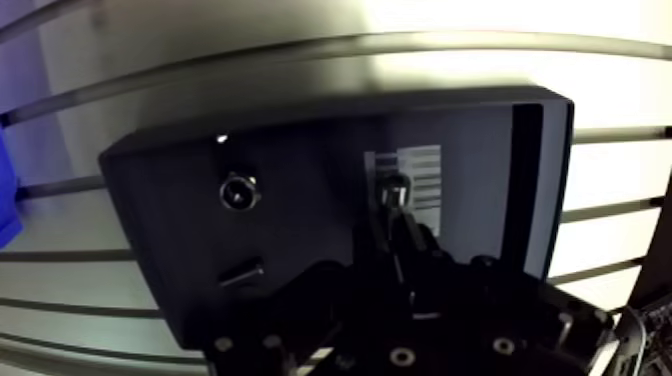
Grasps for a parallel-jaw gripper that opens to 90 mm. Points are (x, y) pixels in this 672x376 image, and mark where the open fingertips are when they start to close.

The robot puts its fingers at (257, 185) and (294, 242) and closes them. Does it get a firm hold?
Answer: No

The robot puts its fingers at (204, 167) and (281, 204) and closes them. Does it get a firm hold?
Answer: Yes

